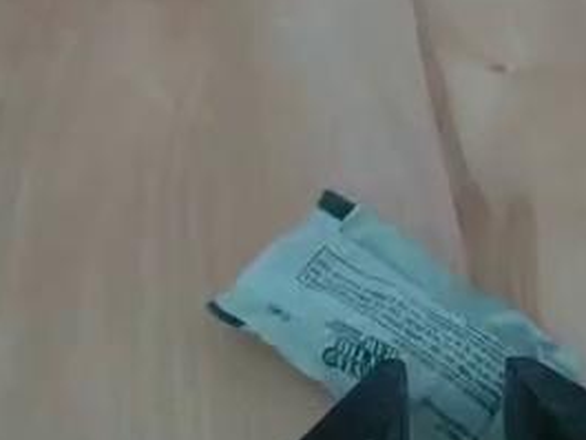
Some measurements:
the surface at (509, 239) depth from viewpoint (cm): 12.8
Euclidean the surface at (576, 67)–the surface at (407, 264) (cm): 6.4
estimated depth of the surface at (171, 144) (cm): 15.4
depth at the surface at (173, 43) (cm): 17.0
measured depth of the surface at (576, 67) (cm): 14.7
